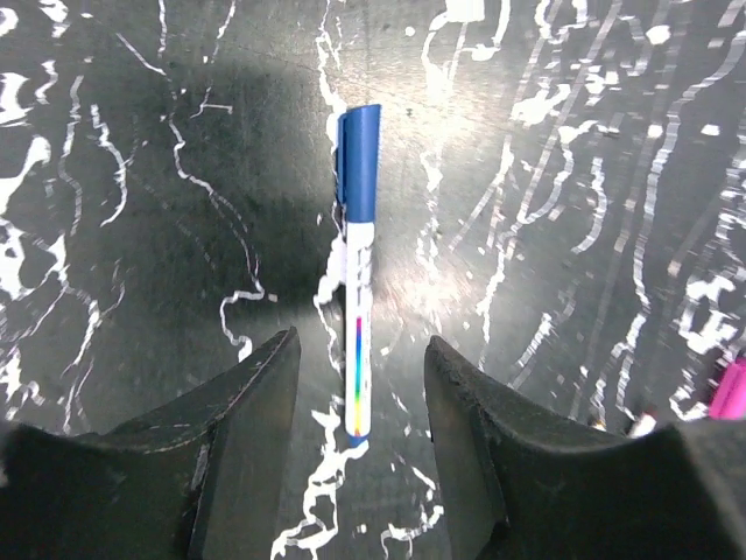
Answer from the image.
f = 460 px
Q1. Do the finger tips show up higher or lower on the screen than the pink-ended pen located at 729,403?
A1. higher

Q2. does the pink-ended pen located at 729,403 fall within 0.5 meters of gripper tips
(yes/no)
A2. yes

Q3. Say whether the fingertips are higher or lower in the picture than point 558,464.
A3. higher

